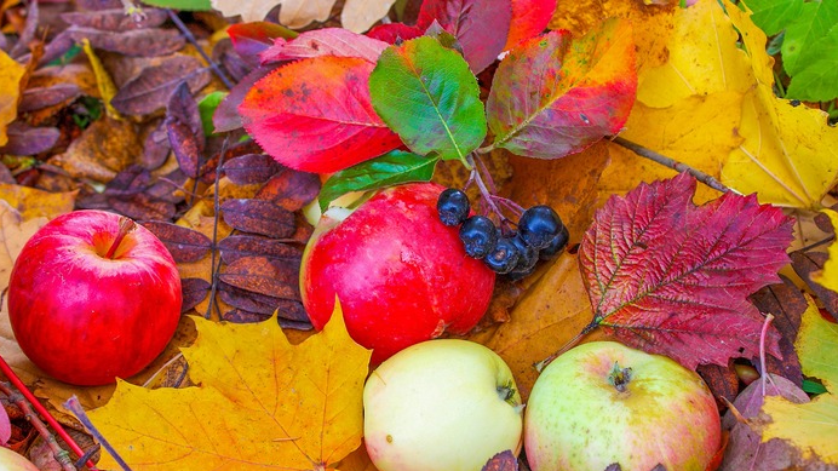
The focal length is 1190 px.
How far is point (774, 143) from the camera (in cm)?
46.0
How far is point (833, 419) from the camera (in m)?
0.40
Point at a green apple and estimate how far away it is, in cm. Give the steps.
Position in the image: (619, 419)
Opposite edges: (524, 419), (718, 419)
Apparent span = 718 - 524 = 194 px
Physical span ≈ 6.7 cm
Depth = focal length × physical span / apparent span = 1190 × 6.7 / 194 = 41.1 cm
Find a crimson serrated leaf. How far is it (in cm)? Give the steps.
Position in the image: (684, 270)
Opposite edges: (580, 256), (779, 280)
Apparent span = √((779 - 580)² + (280 - 256)²) = 200 px
Physical span ≈ 7.3 cm
Depth = focal length × physical span / apparent span = 1190 × 7.3 / 200 = 43.4 cm
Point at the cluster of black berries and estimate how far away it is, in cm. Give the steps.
Position in the image: (505, 237)
Opposite edges: (440, 217), (562, 250)
Apparent span = √((562 - 440)² + (250 - 217)²) = 126 px
Physical span ≈ 4.8 cm
Depth = focal length × physical span / apparent span = 1190 × 4.8 / 126 = 45.3 cm
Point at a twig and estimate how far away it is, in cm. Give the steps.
Position in the image: (671, 164)
Opposite edges: (613, 138), (729, 190)
Apparent span = √((729 - 613)² + (190 - 138)²) = 127 px
Physical span ≈ 5.0 cm
Depth = focal length × physical span / apparent span = 1190 × 5.0 / 127 = 46.9 cm
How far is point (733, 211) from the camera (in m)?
0.43
